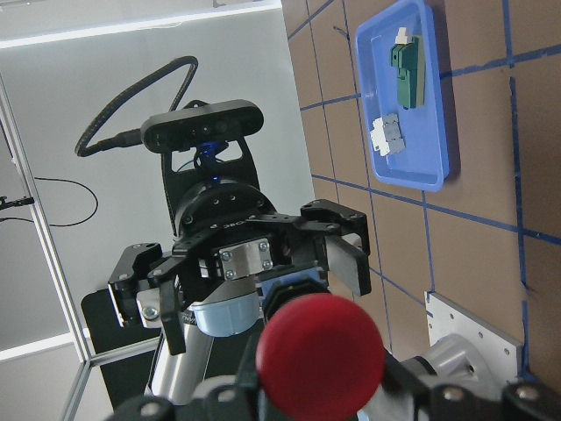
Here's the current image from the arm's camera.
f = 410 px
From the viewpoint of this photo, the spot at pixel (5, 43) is 176.5cm away.
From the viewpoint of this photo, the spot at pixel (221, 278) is 23.7cm away.
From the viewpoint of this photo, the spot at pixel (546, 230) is 54.6cm away.
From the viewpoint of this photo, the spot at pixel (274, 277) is 17.9cm away.
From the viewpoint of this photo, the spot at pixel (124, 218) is 201.5cm away.
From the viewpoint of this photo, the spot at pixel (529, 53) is 50.8cm away.
